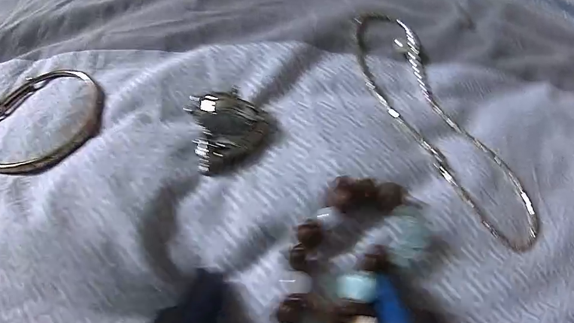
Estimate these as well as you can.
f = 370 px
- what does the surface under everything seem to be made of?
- it looks like soft, wrinkled grey-blue fabric.
- What's the camera's distance to the small metal pendant at (229, 129)? (in centimeters) Use a full sentence.
- The distance from the camera to the small metal pendant at (229, 129) is 14.6 cm.
- Would you mind estimating how wide the small metal pendant at (229, 129) is? (in centimeters) Use a full sentence.
- The physical width of the small metal pendant at (229, 129) comes out to 3.2 cm.
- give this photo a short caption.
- a few pieces of jewelry scattered on a wrinkled grey-blue cloth.
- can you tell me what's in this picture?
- a blurry close-up of some jewelry spread out on rumpled cloth, with a round bangle on the left, a small shiny metal piece near the middle, a silvery chain on the right and a string of brown and pale blue beads at the bottom.
